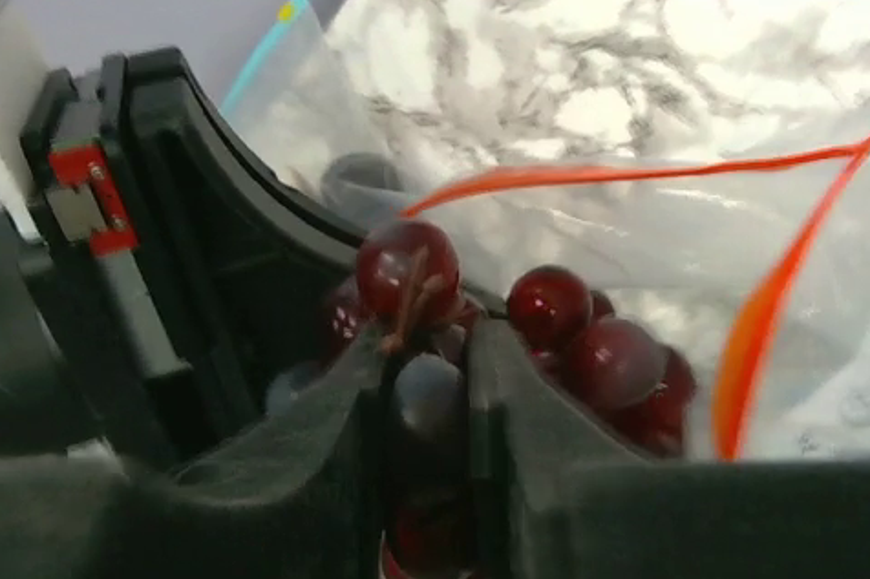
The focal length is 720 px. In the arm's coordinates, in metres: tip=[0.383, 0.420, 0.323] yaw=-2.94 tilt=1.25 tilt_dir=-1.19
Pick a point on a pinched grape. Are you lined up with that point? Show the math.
Pinched grape: pixel (549, 302)
Going straight down, the gripper lands at: (436, 330)
Error right in the image ≈ 0.014 m
Error up in the image ≈ 0.012 m
Image right, in the arm's axes = (cos(yaw), sin(yaw)) = (cos(-2.94), sin(-2.94)) = (-0.980, -0.200)
Image up, in the arm's axes = (-sin(yaw), cos(yaw)) = (0.200, -0.980)
Move = error right × image right + error up × image up = 0.014 × (-0.980, -0.200) + 0.012 × (0.200, -0.980) = (-0.011, -0.015) m
New position = tip + move = (0.383, 0.420) + (-0.011, -0.015) = (0.372, 0.405) m
Length of the move = √((-0.011)² + (-0.015)²) = 0.019 m
Lined up (within 0.02 m)? 0.019 < 0.02, so yes
